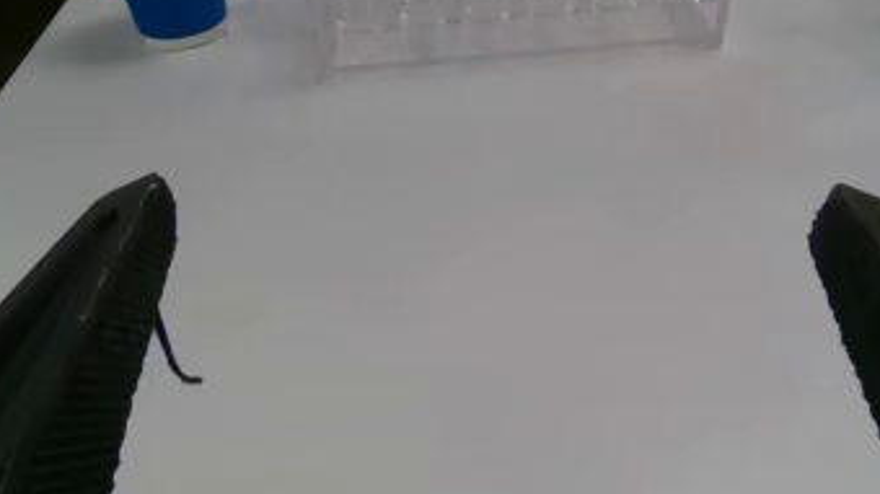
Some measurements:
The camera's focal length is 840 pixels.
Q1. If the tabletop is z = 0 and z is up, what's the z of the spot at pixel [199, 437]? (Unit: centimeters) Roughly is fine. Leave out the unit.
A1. 0

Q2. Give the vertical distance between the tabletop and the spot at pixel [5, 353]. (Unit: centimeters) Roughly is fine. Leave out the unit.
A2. 19

